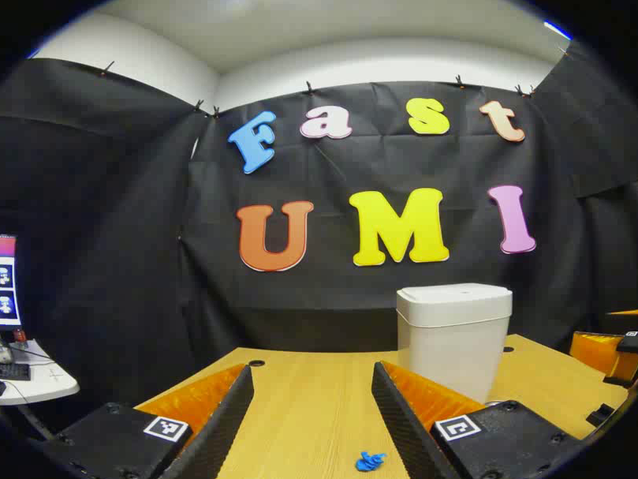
**Question:** need distance the white garbage bin at 453,336 to point 242,104
Answer in millimeters. Return JSON.
**Answer:** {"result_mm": 1334}

**Question:** Along the viewing direction, how far away is the white garbage bin at 453,336 in millimeters? Return JSON.
**Answer:** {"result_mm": 309}

**Question:** Find the depth of point 428,118. Answer in millimeters. Return JSON.
**Answer:** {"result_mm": 900}

**Question:** Tell me the distance from the viewpoint to point 213,215. Answer in millimeters. Return JSON.
**Answer:** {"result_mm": 936}

